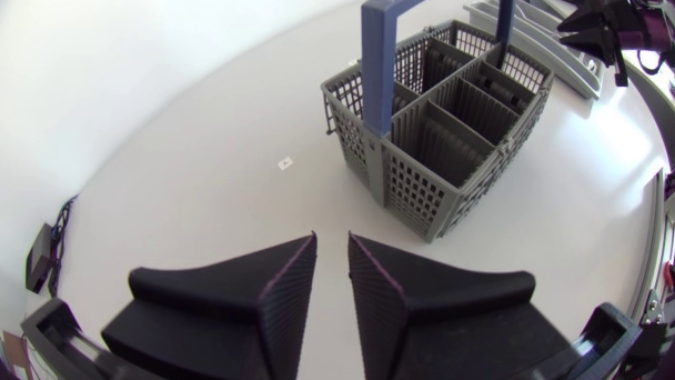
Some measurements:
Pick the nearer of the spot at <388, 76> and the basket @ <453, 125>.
spot at <388, 76>
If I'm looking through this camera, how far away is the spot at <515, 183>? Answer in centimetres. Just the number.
25.1
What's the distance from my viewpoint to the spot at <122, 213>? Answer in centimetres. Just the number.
33.6
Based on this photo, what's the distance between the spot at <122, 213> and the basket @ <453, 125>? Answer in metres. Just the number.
0.522
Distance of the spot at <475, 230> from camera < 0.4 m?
Yes.
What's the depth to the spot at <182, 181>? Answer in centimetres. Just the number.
34.2
